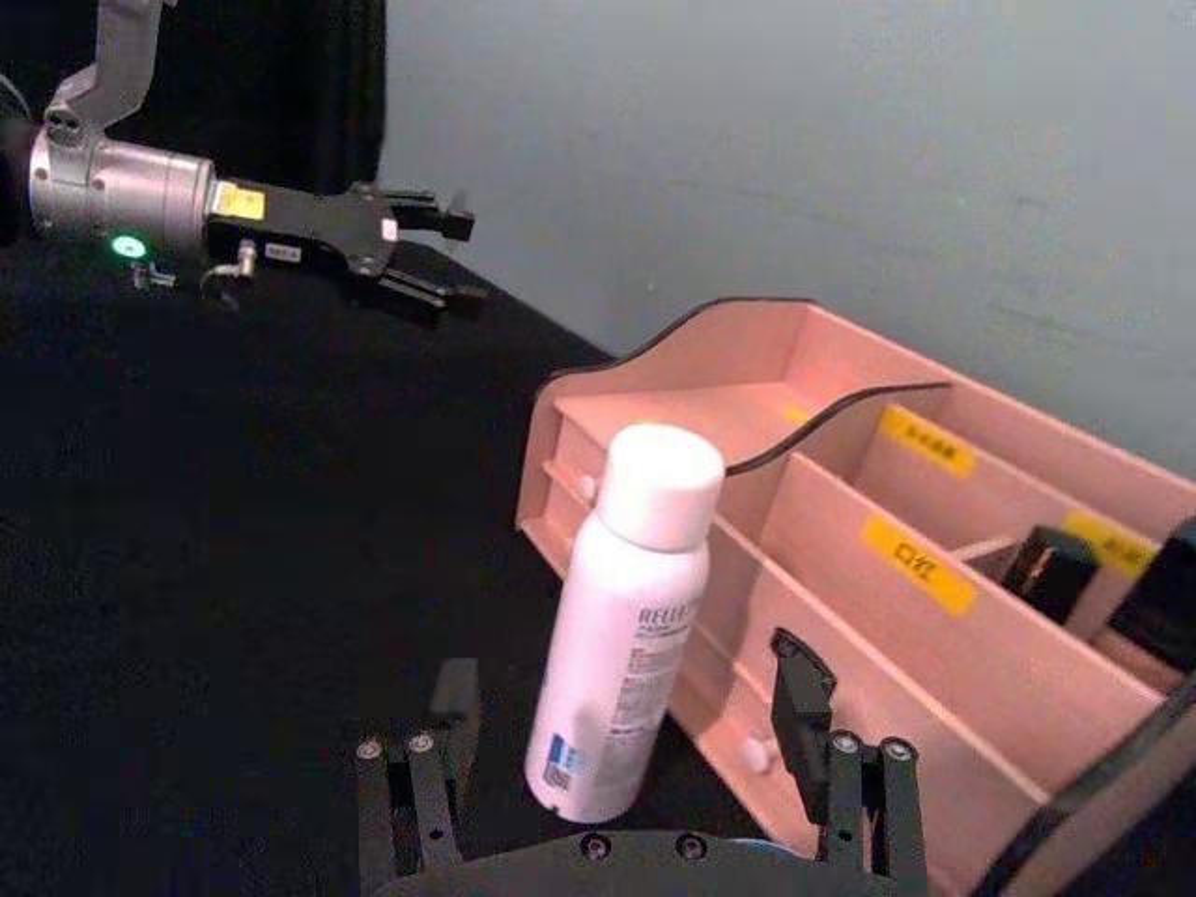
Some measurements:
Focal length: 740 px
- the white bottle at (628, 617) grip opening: 4.2 cm
